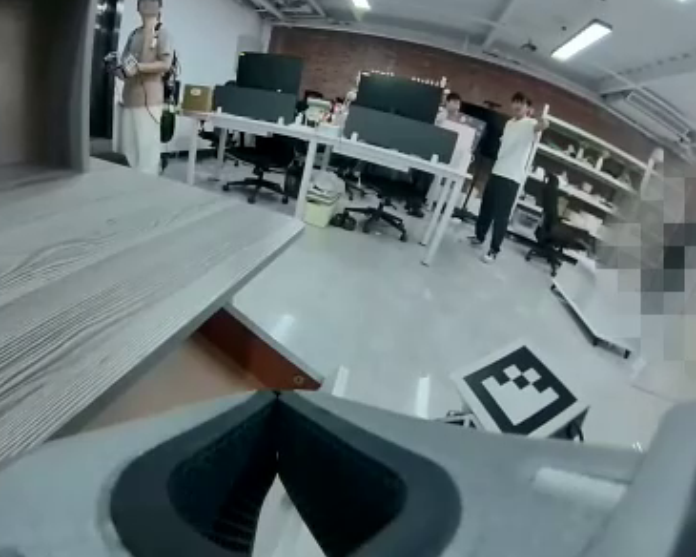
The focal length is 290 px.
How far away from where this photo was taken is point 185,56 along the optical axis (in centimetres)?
278.7

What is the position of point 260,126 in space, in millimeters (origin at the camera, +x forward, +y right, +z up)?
(2104, -689, 1267)

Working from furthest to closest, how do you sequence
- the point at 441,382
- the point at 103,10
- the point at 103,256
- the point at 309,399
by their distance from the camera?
the point at 103,10 > the point at 441,382 > the point at 103,256 > the point at 309,399

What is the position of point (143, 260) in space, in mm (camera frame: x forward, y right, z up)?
(167, -141, 11)

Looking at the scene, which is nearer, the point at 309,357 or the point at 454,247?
the point at 309,357

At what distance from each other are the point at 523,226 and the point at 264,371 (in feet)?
16.525

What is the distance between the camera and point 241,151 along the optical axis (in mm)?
2563

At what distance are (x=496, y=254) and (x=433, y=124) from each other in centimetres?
181.9

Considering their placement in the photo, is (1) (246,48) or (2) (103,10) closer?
(2) (103,10)

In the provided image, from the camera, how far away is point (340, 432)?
0.076m

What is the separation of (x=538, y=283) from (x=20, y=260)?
3.651 metres

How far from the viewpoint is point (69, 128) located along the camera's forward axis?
9.77 inches

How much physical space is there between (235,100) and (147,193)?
2.439 metres

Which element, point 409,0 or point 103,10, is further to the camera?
point 409,0

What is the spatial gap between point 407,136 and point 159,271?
7.187 ft

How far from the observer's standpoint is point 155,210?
0.236 m

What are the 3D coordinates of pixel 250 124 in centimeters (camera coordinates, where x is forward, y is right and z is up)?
(210.7, -77.7, 130.0)

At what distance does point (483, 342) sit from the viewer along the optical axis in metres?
1.726

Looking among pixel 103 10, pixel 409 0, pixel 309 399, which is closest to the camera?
pixel 309 399

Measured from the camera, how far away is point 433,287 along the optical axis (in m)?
2.151

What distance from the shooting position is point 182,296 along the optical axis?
6.00 inches

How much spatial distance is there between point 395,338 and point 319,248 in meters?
0.937

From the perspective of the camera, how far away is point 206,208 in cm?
27.4
